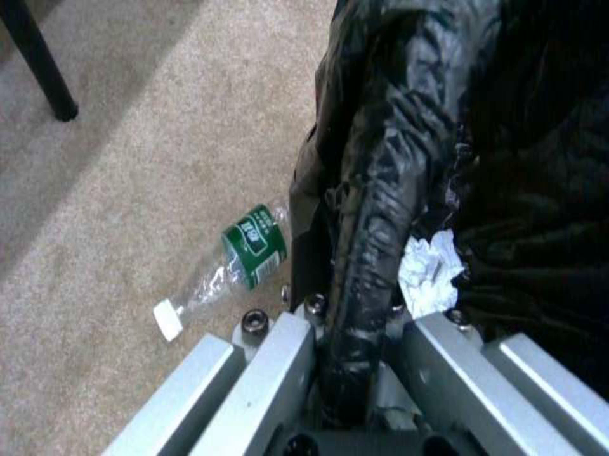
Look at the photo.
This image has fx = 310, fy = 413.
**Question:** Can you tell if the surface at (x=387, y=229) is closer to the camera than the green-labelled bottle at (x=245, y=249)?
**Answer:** yep

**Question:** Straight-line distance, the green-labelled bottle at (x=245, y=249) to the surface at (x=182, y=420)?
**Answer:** 27 centimetres

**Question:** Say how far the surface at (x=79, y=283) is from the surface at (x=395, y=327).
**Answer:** 36 centimetres

